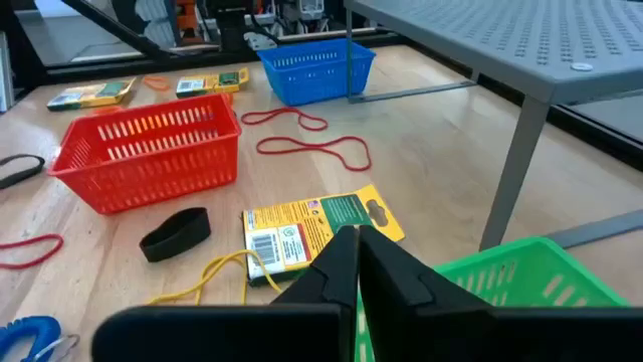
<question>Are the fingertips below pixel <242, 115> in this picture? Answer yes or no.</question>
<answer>Yes.</answer>
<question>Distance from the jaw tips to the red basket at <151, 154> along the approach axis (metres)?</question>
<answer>0.165 m.</answer>
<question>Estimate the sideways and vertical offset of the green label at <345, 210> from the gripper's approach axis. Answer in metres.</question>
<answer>0.007 m right and 0.061 m down.</answer>
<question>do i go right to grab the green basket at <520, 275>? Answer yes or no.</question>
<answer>Yes.</answer>
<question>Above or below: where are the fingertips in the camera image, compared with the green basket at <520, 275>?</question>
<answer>Above.</answer>
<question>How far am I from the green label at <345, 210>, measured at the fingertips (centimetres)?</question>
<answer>16.0 cm.</answer>
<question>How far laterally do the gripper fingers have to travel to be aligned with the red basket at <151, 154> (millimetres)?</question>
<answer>154 mm left.</answer>
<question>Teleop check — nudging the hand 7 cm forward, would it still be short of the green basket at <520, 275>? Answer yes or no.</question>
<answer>No.</answer>
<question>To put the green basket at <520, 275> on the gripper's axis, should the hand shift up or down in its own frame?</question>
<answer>Down.</answer>
